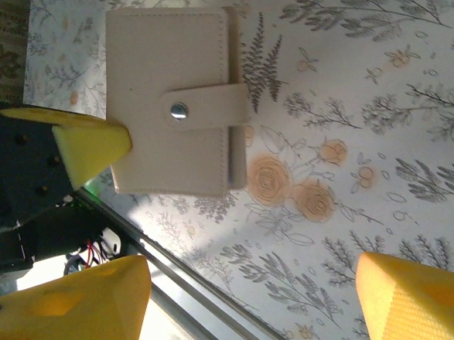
how much do i slide the jaws over and up or down so they're lined up on the wallet
Give it in m. Return JSON. Use signs: + is right and up.
Answer: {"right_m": -0.039, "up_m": 0.034}
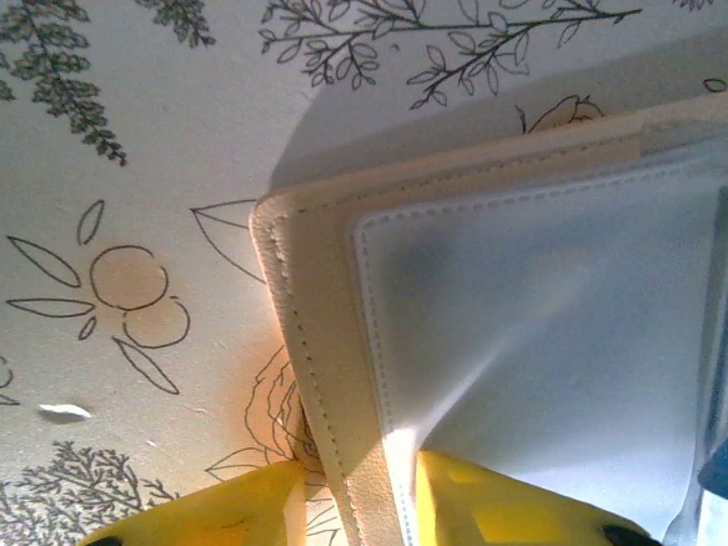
how much do i slide the jaws over and up or down so they're lined up on the card holder seen at (542,275)
Give it in m. Return JSON. Positive means right and up.
Answer: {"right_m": 0.030, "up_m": 0.040}
